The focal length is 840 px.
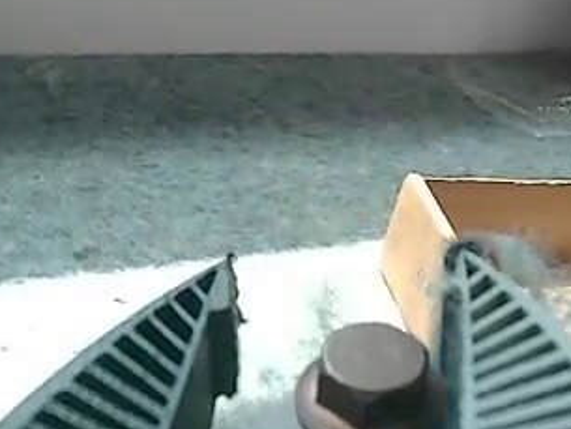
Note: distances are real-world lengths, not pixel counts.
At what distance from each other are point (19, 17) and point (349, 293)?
245mm

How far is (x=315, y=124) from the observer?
48.2cm

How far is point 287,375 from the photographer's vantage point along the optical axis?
0.322 m

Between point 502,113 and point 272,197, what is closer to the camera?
point 272,197

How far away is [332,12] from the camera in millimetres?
543

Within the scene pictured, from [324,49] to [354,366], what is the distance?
1.516 ft

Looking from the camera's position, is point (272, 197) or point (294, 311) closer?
point (294, 311)

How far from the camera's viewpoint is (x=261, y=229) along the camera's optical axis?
15.40 inches

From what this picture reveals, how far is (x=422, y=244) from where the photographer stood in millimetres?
343

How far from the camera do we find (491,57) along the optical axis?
61.6 cm

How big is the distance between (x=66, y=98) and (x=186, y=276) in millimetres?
149

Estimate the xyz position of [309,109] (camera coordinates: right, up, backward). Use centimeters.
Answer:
(1.4, 6.2, -49.5)

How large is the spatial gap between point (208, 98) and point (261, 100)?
0.032 m

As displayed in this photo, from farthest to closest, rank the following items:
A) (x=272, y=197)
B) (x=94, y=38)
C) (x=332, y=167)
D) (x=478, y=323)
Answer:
(x=94, y=38) → (x=332, y=167) → (x=272, y=197) → (x=478, y=323)

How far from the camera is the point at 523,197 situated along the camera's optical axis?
37.9cm

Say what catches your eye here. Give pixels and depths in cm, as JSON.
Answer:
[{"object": "cardboard box", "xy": [530, 193], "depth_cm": 37.9}]

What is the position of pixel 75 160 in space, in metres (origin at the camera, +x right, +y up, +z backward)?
(-0.101, 0.026, -0.404)

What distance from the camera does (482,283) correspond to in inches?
4.58
